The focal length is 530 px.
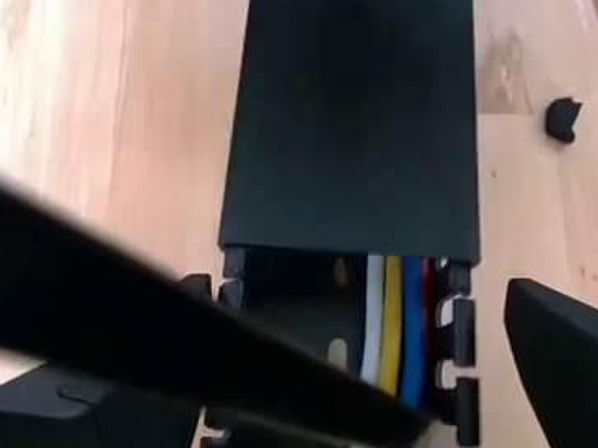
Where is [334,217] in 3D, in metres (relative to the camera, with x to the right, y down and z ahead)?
(0.007, -0.001, 0.096)

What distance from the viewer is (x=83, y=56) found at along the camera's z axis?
0.554ft

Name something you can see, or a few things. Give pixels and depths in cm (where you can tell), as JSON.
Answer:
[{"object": "slotted duct", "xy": [349, 96], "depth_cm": 10.4}, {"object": "cables", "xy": [390, 342]}]

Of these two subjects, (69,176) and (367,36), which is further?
(69,176)

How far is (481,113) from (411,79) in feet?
0.220

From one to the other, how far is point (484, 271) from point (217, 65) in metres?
0.103

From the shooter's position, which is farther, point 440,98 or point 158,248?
point 158,248

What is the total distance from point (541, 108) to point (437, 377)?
10.7 cm

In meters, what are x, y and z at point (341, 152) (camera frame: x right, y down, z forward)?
(0.008, -0.014, 0.100)

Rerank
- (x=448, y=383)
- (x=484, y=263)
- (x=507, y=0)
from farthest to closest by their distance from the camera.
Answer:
(x=507, y=0)
(x=484, y=263)
(x=448, y=383)

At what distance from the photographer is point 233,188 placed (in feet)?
0.325

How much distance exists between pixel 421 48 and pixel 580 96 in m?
0.087

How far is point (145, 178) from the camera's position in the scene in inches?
6.17

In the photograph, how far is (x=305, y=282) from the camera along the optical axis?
10.1 cm

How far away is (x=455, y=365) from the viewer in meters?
0.093

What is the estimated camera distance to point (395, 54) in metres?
0.107

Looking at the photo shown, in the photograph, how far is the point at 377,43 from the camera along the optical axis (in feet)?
0.353

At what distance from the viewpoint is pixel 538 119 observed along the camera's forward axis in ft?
0.531
